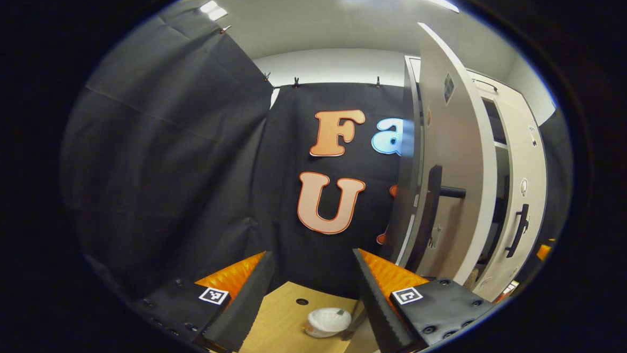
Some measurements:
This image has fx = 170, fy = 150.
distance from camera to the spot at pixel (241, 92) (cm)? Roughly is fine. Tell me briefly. Around 71 cm.
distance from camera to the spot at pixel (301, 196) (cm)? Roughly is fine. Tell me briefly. Around 85 cm.
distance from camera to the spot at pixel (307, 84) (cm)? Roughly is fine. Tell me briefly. Around 95 cm.
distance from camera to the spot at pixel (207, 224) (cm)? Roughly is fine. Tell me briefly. Around 61 cm.
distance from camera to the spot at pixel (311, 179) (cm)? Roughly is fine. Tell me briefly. Around 84 cm.
